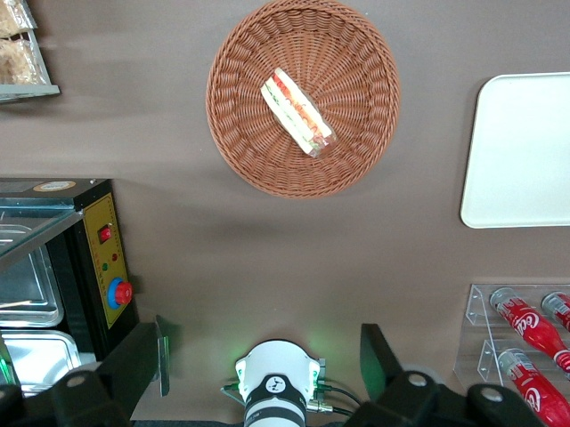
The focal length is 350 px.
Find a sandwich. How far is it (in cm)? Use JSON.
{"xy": [296, 112], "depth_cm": 48.9}
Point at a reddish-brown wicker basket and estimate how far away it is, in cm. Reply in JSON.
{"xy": [241, 151], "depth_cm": 57.4}
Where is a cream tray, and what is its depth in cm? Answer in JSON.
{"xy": [521, 151], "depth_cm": 59.3}
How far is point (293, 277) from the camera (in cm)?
70.0
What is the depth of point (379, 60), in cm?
50.2
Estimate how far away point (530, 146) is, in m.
0.590
